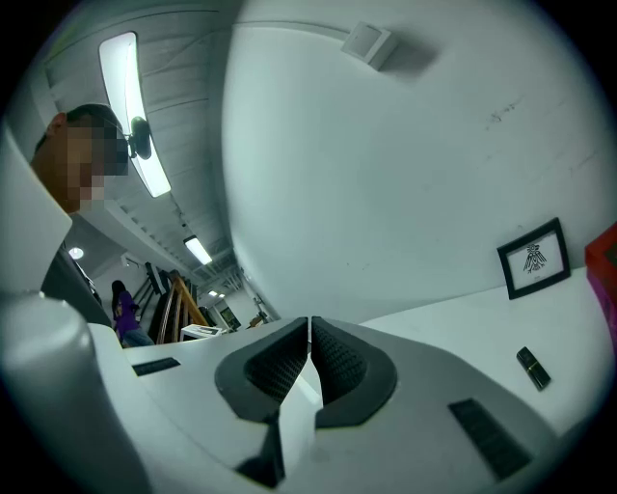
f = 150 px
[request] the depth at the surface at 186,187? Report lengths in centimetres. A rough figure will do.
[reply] 136 cm
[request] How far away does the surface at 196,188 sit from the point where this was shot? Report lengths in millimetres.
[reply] 1482 mm
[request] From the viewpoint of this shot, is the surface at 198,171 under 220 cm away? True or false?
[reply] True
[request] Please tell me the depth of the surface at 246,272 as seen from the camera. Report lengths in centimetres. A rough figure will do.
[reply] 304 cm
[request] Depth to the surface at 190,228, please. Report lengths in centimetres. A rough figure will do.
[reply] 195 cm
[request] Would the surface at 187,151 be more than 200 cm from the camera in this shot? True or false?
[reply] False
